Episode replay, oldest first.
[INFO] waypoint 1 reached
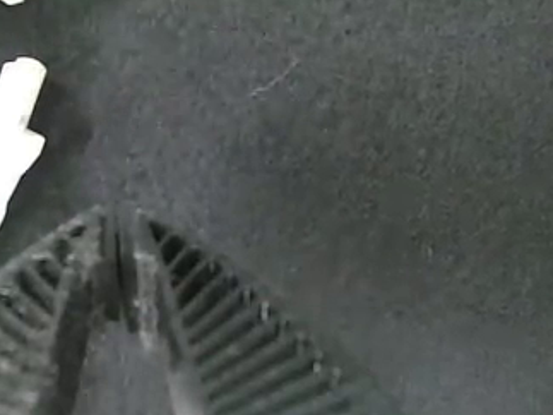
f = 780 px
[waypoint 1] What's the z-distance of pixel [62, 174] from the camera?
16.0 centimeters.
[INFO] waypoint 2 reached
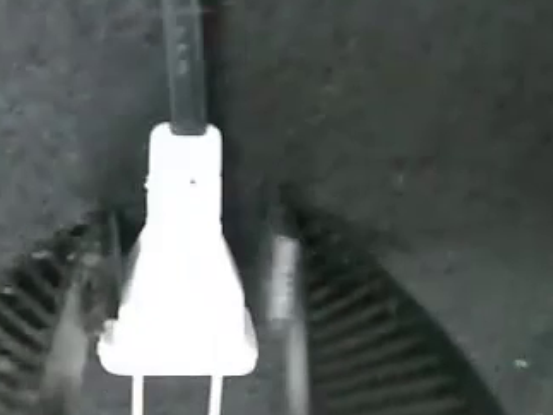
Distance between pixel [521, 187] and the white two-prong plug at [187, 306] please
5.1 centimeters.
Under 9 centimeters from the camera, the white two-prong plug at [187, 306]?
No.
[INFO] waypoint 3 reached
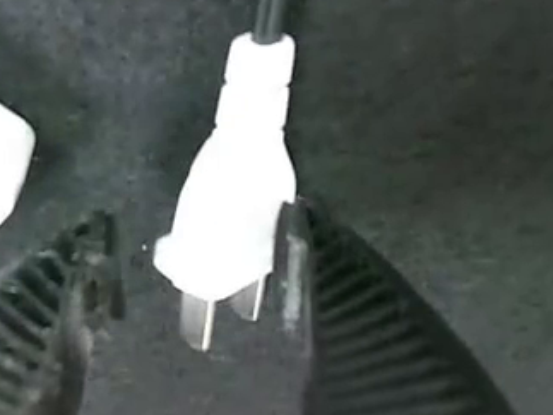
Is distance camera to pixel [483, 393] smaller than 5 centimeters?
No.
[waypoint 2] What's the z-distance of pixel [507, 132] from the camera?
11.1 centimeters.
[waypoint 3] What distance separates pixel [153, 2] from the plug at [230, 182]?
3.0 centimeters.
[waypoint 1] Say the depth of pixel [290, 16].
16.0 centimeters.
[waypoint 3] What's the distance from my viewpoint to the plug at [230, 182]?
12.0 centimeters.
